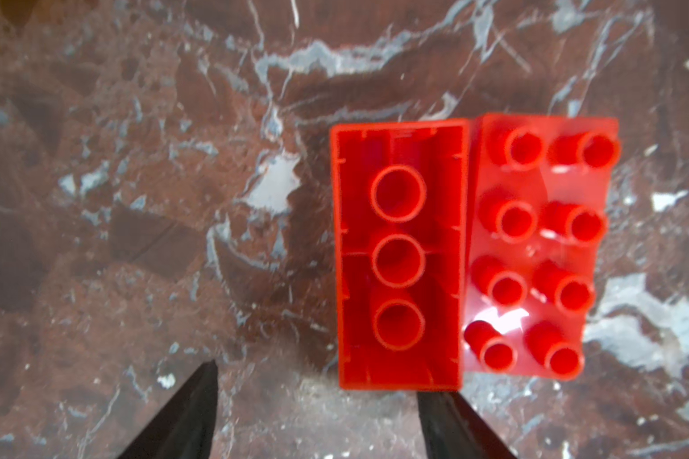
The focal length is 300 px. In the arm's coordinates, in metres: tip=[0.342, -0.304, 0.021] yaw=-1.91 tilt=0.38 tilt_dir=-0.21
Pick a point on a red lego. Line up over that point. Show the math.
Red lego: pixel (399, 165)
Where the gripper would land: (317, 361)
Error right in the picture ≈ 0.021 m
Error up in the picture ≈ 0.061 m
Picture right, in the arm's axes = (cos(yaw), sin(yaw)) = (cos(-1.91), sin(-1.91)) = (-0.333, -0.943)
Picture up, in the arm's axes = (-sin(yaw), cos(yaw)) = (0.943, -0.333)
Move = error right × picture right + error up × picture up = 0.021 × (-0.333, -0.943) + 0.061 × (0.943, -0.333) = (0.051, -0.040) m
Target = tip + move = (0.342, -0.304) + (0.051, -0.040) = (0.393, -0.344) m
Length of the move = √(0.051² + (-0.040)²) = 0.065 m
Lined up already (within 0.02 m)? 0.065 ≥ 0.02, so no
